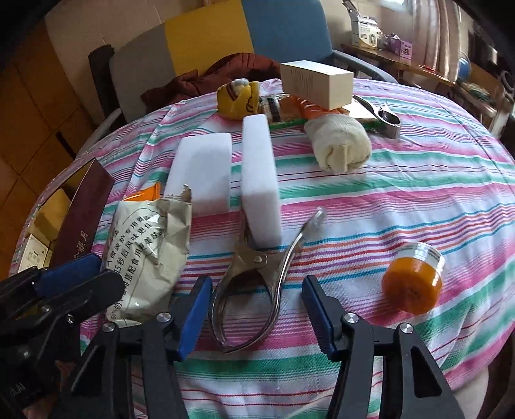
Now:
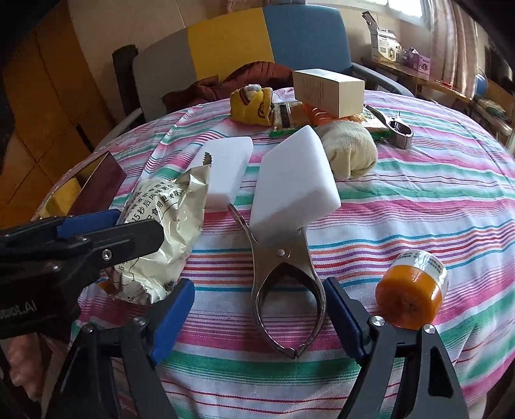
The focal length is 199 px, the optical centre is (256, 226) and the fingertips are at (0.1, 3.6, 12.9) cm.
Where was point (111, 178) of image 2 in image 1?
[99, 184]
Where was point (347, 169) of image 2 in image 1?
[344, 164]
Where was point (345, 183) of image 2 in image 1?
[342, 176]
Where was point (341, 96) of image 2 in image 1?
[332, 89]
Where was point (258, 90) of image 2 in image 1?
[245, 84]
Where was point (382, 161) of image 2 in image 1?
[374, 152]
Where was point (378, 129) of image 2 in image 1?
[368, 120]
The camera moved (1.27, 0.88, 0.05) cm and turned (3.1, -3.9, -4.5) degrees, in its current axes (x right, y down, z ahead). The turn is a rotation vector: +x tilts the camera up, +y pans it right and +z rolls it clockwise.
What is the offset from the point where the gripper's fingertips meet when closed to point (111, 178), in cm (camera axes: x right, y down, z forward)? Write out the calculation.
Same point in image 1: (99, 184)
Lens distortion: too large to triangulate
Depth ~ 23.0 cm
Right of the camera ~ -21.5 cm
Down from the camera ~ -7.1 cm
From the fingertips = (right, down, depth) - fingertips = (-21.5, -7.1, 23.0) - (0.1, 3.6, 12.9) = (-21.6, -10.7, 10.1) cm
Between the fingers? no
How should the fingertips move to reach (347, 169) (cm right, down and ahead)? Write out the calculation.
Same point in image 1: (344, 164)
Lens distortion: noticeable, but triangulation still works here
With the camera's turn undone = (344, 164) rotated by (-3.1, 3.9, 4.5) degrees = (364, 181)
Parallax in x = 364 - 347 = 17 px
Pixels from centre = 364 - 256 = 108 px
Depth = (focal length * move right - pixels from centre * move ahead) / parallax = (199 * 1.27 - 108 * 0.05) / 17 = (252.73 - 5.4) / 17 = 247.33 / 17 = 14.5 cm
Right of the camera ~ 7.4 cm
Down from the camera ~ -4.6 cm
From the fingertips = (right, down, depth) - fingertips = (7.4, -4.6, 14.5) - (0.1, 3.6, 12.9) = (7.3, -8.2, 1.6) cm
Between the fingers? no
